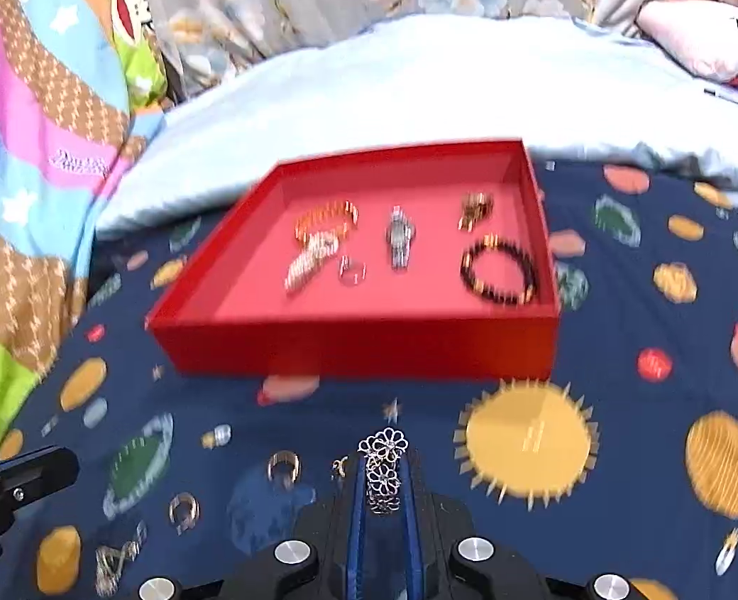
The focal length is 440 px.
Out of the point at column 600, row 16 and the point at column 114, row 189, closest to the camera is the point at column 114, row 189.
The point at column 693, row 285 is at a depth of 25 centimeters.
From the point at column 693, row 285 to the point at column 114, row 189 it is 70 centimeters.
